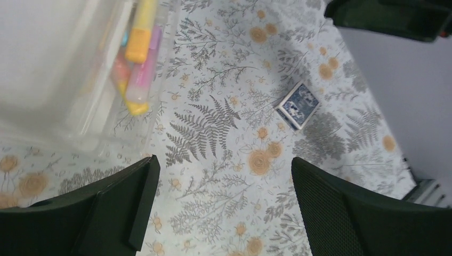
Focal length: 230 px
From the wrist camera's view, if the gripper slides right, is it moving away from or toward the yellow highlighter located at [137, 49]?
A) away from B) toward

A

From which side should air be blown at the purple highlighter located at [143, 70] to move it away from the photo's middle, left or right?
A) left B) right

B

